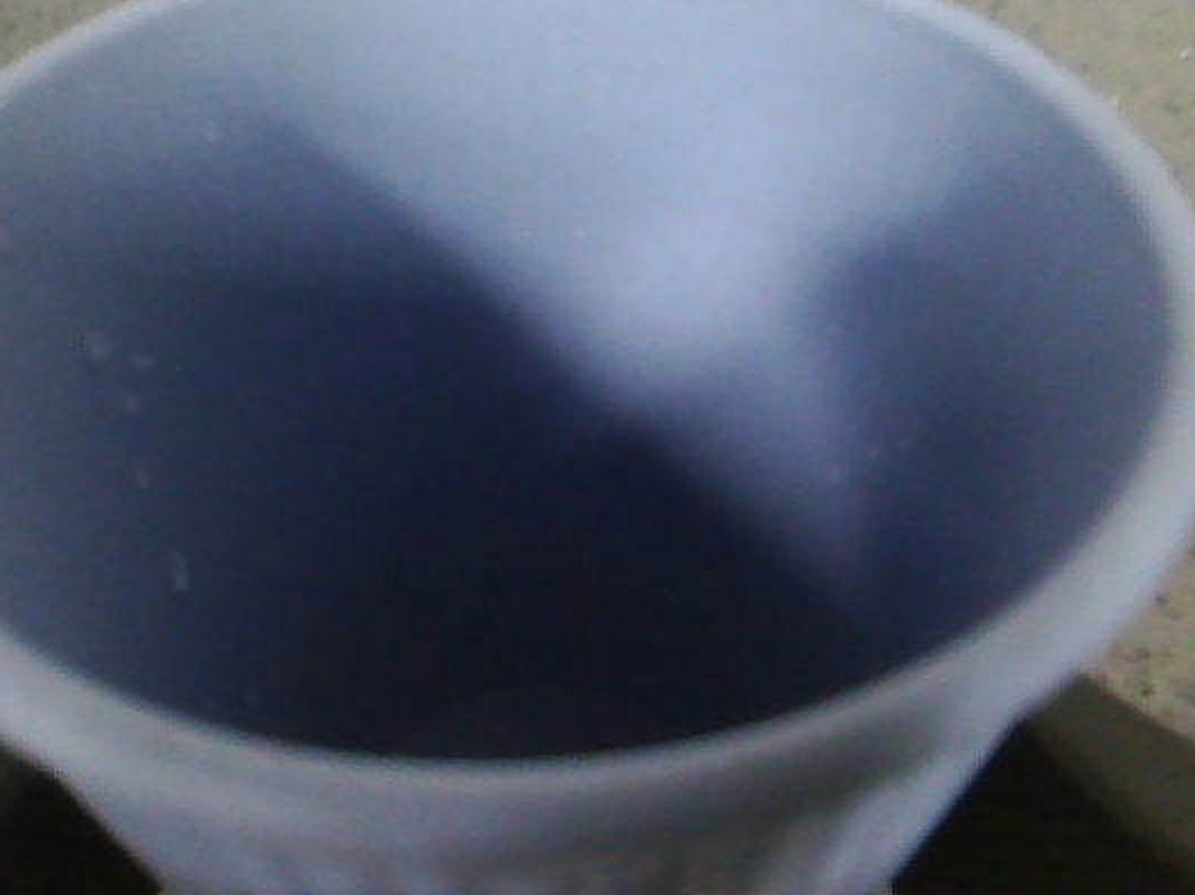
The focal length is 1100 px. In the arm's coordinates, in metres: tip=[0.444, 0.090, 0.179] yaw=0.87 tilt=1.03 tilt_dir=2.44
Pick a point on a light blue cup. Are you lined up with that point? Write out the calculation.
Light blue cup: pixel (498, 407)
Where the gripper would land if it went straight down: (535, 678)
Gap right in the image: about -0.003 m
Gap up in the image: about 0.014 m
Image right, in the arm's axes = (cos(yaw), sin(yaw)) = (cos(0.87), sin(0.87)) = (0.645, 0.764)
Image up, in the arm's axes = (-sin(yaw), cos(yaw)) = (-0.764, 0.645)
Move = gap right * image right + gap up * image up = -0.003 * (0.645, 0.764) + 0.014 * (-0.764, 0.645) = (-0.013, 0.007) m
New position = tip + move = (0.444, 0.090) + (-0.013, 0.007) = (0.431, 0.097) m
Distance to move = sqrt((-0.013)^2 + 0.007^2) = 0.015 m
Lined up (within 0.02 m)? 0.015 < 0.02, so yes
